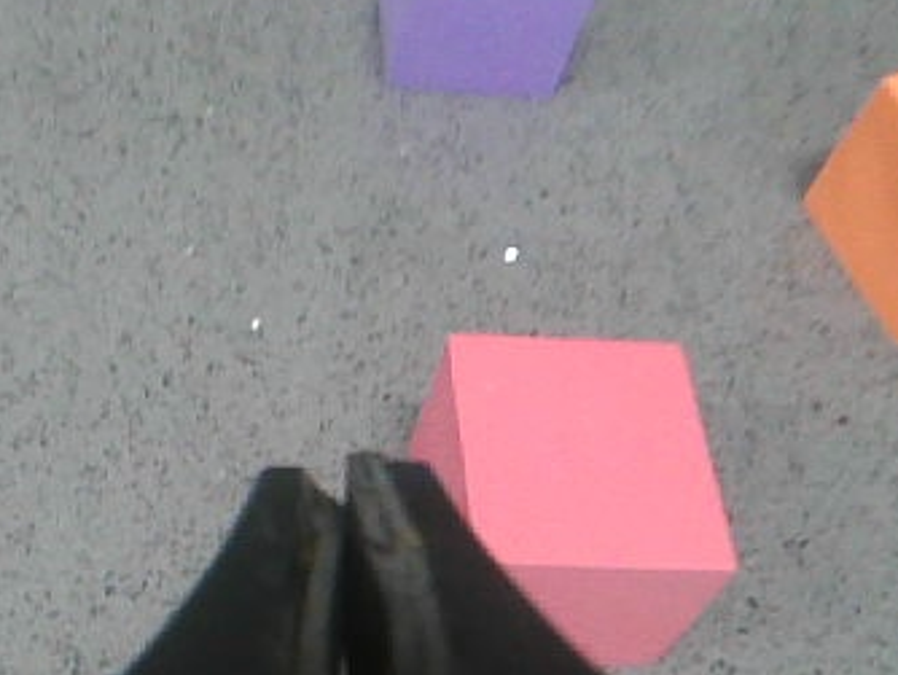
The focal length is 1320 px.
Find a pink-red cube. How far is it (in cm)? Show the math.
Location: (565, 445)
Opposite edges: (494, 336), (708, 602)
Apparent span = sqrt((708 - 494)^2 + (602 - 336)^2) = 341 px
True span: about 7.8 cm
Depth = focal length * true span / apparent span = 1320 * 7.8 / 341 = 30.2 cm
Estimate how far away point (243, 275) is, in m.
0.398
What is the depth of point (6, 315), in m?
0.378
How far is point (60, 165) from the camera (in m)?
0.414
